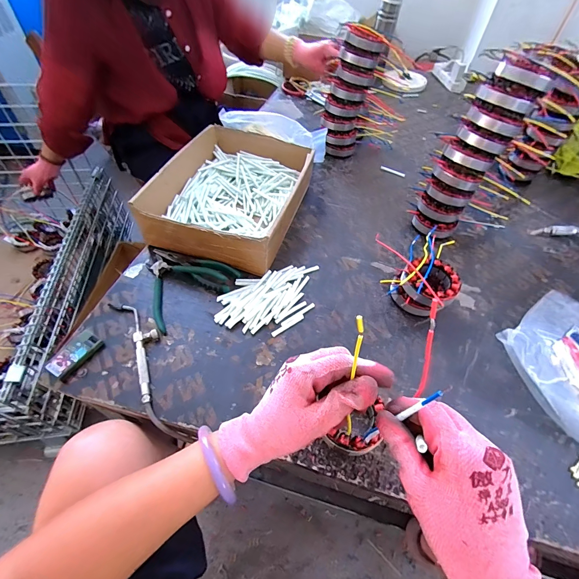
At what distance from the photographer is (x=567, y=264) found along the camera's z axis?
23.86 inches

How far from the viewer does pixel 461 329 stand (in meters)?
0.502

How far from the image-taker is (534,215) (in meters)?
0.704

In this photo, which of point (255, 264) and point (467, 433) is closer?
point (467, 433)

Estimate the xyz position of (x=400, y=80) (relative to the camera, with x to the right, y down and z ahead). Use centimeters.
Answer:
(38.7, -73.2, 108.1)

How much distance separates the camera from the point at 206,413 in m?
0.395

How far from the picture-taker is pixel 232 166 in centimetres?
68.2

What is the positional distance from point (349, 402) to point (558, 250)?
2.142ft

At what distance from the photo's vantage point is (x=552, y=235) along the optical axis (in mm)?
656

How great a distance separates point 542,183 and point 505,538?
90.8 cm

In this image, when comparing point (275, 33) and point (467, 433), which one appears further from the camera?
point (275, 33)

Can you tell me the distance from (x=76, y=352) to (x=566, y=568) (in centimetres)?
99.1

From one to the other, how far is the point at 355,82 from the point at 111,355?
0.727m

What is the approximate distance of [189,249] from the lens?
52.1 cm

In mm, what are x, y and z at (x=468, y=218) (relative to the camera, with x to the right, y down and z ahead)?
(393, -156, 680)

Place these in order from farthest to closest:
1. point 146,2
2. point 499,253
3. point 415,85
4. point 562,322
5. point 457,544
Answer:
point 415,85 → point 146,2 → point 499,253 → point 562,322 → point 457,544

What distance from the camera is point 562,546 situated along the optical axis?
0.333m

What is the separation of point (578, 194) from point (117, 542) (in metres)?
1.079

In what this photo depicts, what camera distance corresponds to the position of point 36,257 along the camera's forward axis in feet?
3.687

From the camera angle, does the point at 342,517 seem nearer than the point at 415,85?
Yes

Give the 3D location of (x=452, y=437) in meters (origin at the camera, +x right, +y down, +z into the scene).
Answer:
(0.110, 0.101, 0.210)

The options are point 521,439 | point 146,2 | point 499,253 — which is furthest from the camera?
point 146,2

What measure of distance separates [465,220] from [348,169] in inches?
11.68
